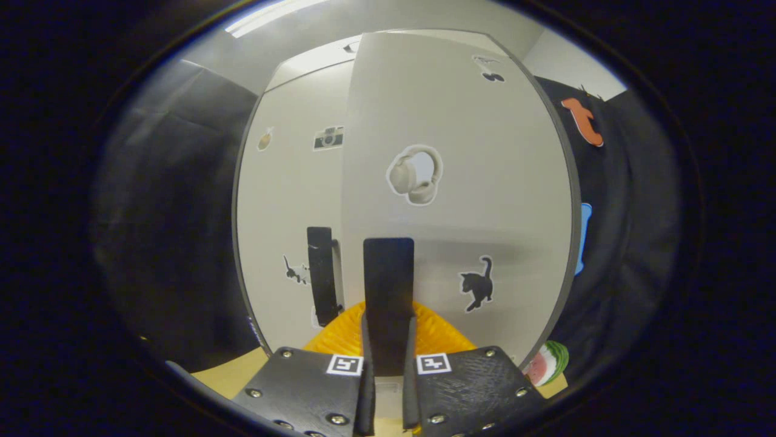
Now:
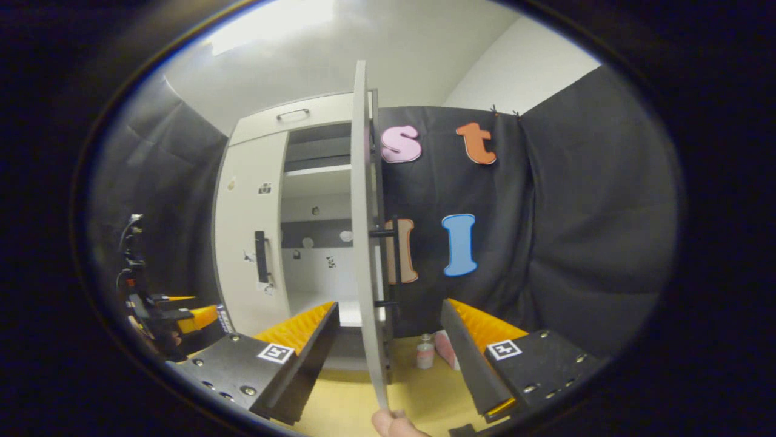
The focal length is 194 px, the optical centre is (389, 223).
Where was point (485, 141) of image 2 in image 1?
[590, 120]
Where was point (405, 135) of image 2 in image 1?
hidden
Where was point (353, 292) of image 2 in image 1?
hidden
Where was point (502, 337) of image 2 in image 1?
on the gripper
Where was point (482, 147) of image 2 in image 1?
[590, 127]
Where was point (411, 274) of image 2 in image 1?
hidden
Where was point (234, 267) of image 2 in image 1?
[274, 278]
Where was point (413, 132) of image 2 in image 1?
hidden
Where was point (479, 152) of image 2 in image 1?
[589, 132]
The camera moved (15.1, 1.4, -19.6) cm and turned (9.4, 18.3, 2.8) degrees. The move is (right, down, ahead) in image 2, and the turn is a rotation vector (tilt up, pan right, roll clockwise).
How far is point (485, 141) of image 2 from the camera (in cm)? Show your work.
Same point in image 1: (590, 120)
Lens distortion: too large to triangulate
Depth by eye ≈ 79.7 cm
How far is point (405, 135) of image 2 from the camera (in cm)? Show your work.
Same point in image 1: hidden, so can't triangulate
Depth by eye ≈ 83.4 cm
